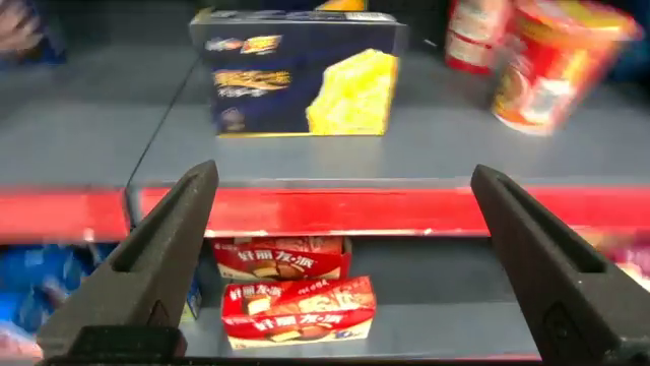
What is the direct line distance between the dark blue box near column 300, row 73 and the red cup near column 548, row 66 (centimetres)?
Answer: 22.7 centimeters
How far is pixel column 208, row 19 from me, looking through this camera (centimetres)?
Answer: 27.0 centimeters
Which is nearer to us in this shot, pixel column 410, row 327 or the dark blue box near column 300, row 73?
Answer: the dark blue box near column 300, row 73
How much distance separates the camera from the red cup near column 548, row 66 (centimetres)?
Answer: 30.7 centimeters
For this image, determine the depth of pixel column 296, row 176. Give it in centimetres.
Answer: 29.5 centimeters
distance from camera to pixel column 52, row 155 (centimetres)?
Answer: 30.1 centimeters
